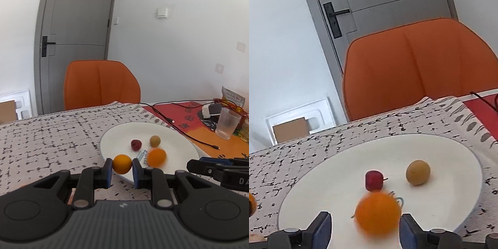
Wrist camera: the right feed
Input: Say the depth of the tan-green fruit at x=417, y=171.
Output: 0.278 m.
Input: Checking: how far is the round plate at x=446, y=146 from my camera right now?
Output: 0.287 m.
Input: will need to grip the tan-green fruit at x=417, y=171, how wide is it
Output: 0.026 m.
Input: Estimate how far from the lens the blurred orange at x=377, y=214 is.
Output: 0.230 m.
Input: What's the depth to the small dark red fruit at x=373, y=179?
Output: 0.292 m.
